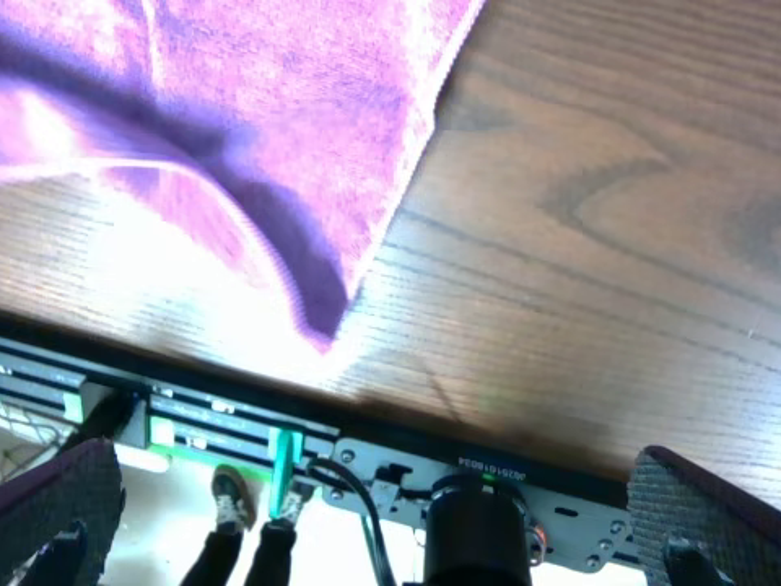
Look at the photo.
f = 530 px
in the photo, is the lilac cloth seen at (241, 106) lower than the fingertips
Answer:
No.
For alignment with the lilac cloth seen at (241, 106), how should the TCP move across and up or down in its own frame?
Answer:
Move the gripper 67 mm left and 45 mm up.
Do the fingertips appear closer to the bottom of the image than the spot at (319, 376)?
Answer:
Yes.
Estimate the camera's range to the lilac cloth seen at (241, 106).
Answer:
Looks like 268 mm.
